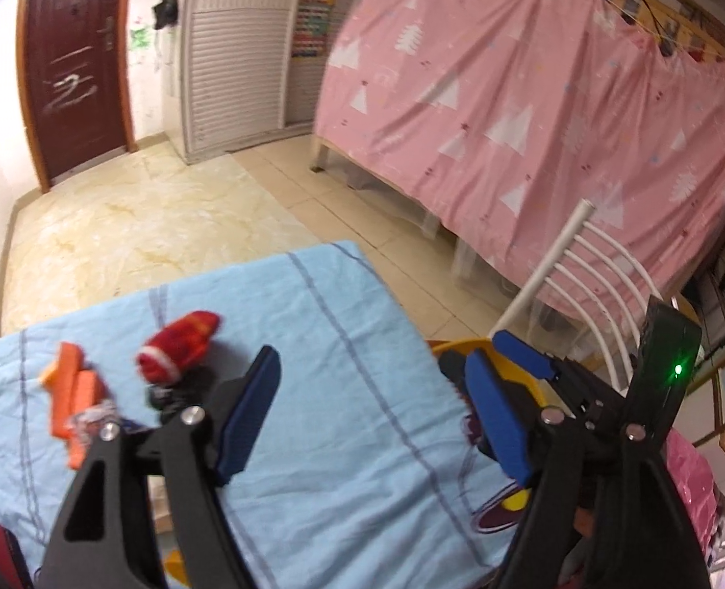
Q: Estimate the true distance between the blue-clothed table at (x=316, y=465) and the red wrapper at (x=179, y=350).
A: Roughly 14.2 cm
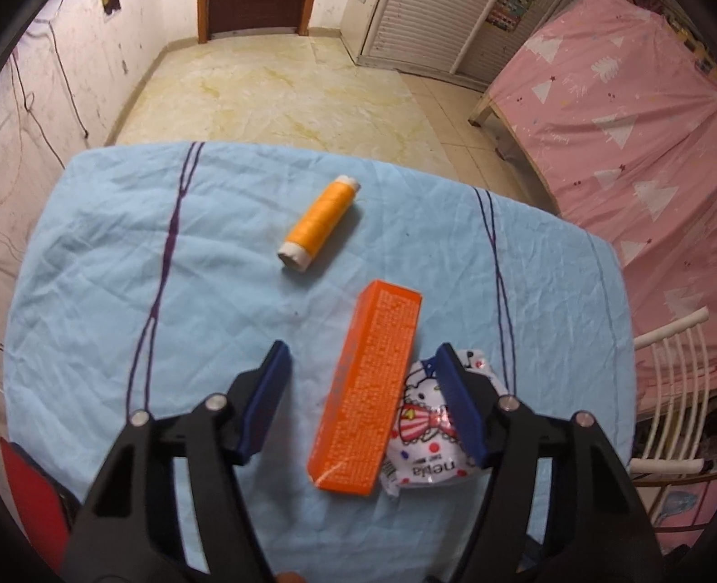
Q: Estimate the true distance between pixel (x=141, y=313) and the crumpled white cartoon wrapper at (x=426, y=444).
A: Roughly 14.7 cm
